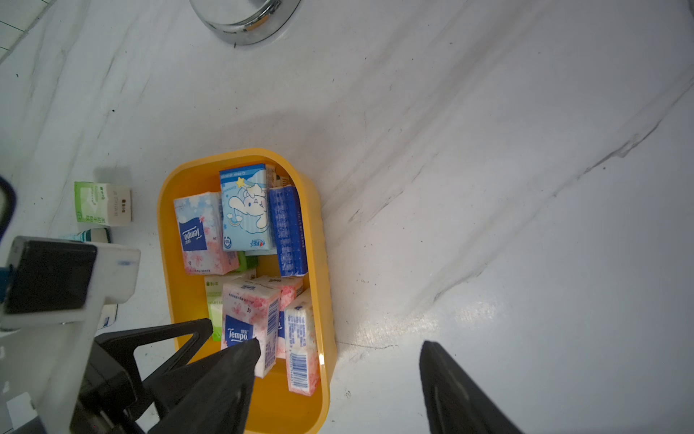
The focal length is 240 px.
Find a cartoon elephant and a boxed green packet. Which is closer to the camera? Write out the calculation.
Cartoon elephant: pixel (254, 204), depth ≈ 21.4 cm
Boxed green packet: pixel (102, 201), depth ≈ 31.5 cm
Comparison: 21.4 < 31.5
Closer: cartoon elephant
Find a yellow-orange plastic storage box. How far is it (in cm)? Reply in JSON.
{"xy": [283, 412], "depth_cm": 23.8}
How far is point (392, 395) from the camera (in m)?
0.250
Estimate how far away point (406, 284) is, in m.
0.237
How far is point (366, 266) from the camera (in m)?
0.247
